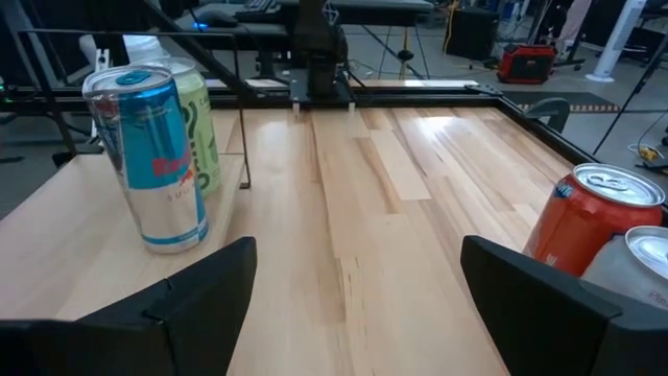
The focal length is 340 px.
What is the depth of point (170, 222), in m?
0.252
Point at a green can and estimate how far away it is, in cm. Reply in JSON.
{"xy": [191, 84], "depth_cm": 27.2}
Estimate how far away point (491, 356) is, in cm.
25.5
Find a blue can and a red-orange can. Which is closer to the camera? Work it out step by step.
Blue can: at (130, 95), depth ≈ 20.0 cm
Red-orange can: at (606, 200), depth ≈ 22.6 cm
Compare the depths: 20.0 < 22.6
Closer to the camera: blue can
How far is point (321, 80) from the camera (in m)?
0.644
